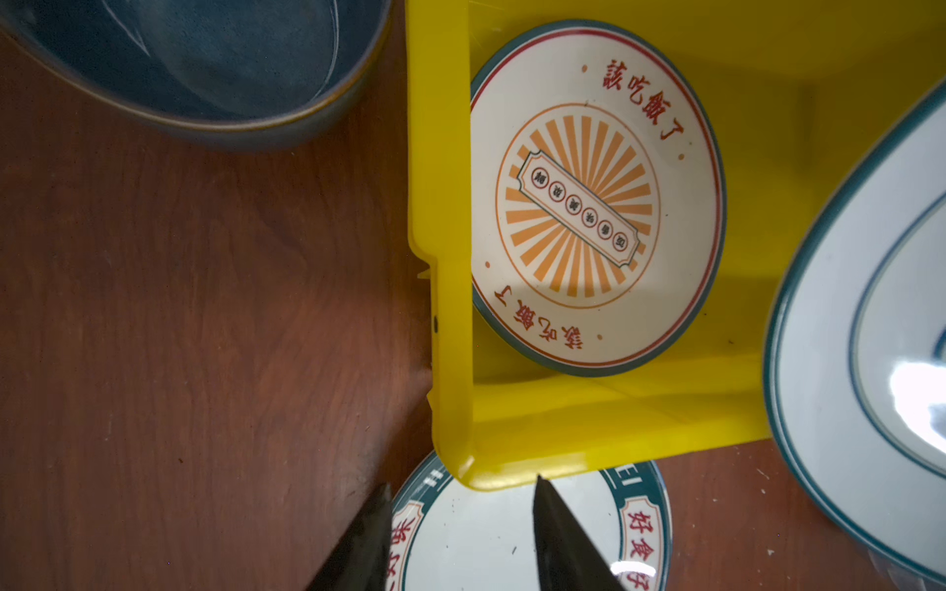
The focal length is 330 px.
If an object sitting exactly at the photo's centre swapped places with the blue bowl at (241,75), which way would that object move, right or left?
left

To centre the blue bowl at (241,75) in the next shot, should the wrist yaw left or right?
left

